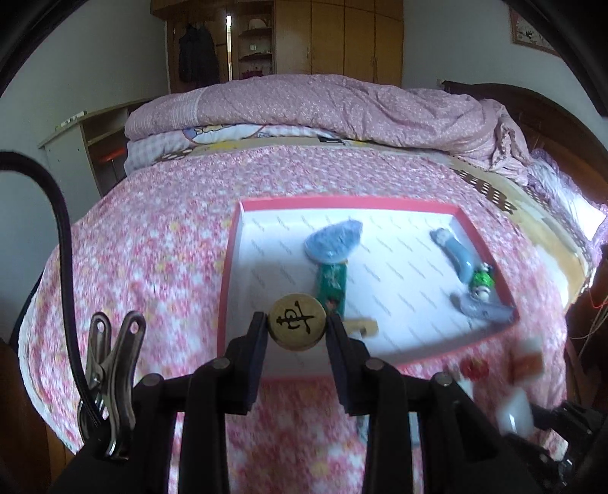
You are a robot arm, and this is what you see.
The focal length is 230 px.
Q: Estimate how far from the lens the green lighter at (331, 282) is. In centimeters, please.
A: ~19.0 cm
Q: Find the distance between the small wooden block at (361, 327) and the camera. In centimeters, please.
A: ~17.1 cm
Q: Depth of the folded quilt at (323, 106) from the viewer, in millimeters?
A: ~617 mm
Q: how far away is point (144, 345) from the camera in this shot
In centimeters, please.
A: ~14.9 cm
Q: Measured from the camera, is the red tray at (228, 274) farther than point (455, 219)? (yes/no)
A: no
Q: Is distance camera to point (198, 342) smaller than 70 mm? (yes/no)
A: no
